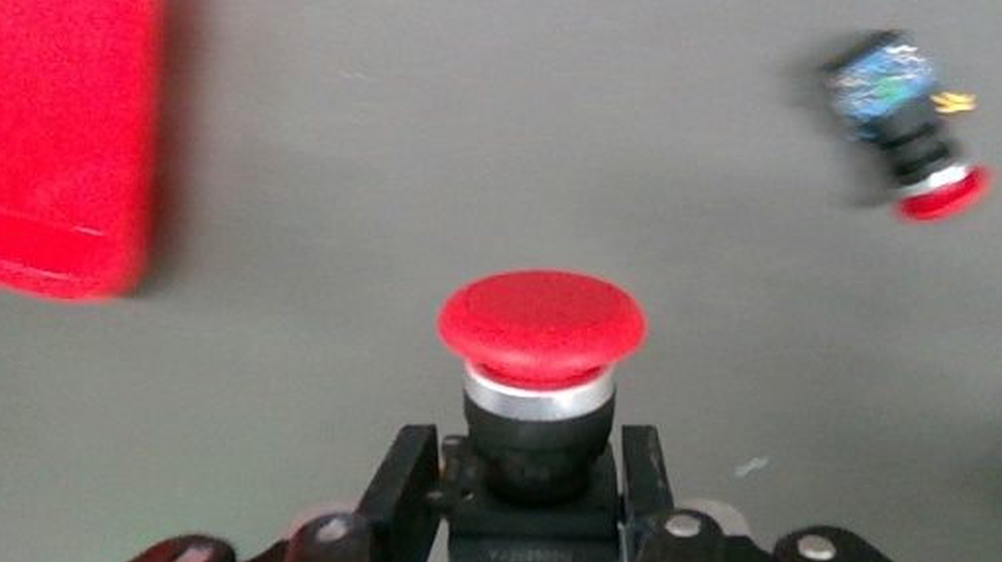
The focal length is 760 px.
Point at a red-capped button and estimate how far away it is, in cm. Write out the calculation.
Pixel: (539, 331)
Edge pixels: (439, 330), (643, 330)
Span in pixels = 643 − 439 = 204 px
True span ≈ 3.7 cm
Depth = focal length × true span ÷ span in pixels = 760 × 3.7 ÷ 204 = 13.8 cm
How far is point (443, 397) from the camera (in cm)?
40.6
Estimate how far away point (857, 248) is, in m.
0.361
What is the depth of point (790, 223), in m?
0.359
